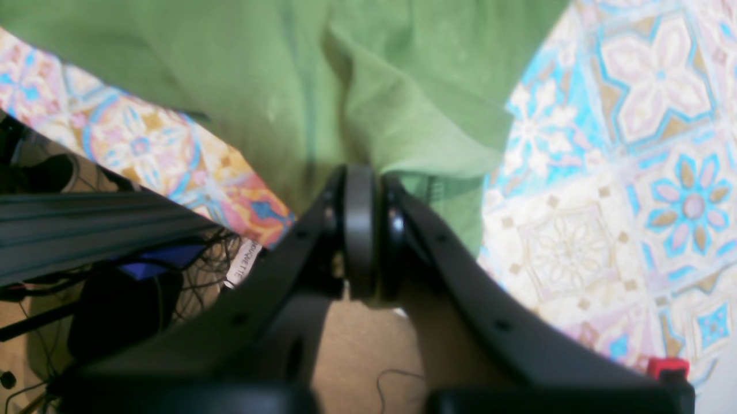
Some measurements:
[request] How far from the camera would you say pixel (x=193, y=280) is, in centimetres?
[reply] 96 cm.
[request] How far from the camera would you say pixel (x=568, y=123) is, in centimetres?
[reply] 21 cm.
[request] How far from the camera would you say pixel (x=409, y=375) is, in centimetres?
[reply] 98 cm.
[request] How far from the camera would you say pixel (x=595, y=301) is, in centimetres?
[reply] 22 cm.
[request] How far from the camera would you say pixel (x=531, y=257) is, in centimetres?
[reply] 22 cm.
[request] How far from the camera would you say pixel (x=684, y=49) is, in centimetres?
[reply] 21 cm.
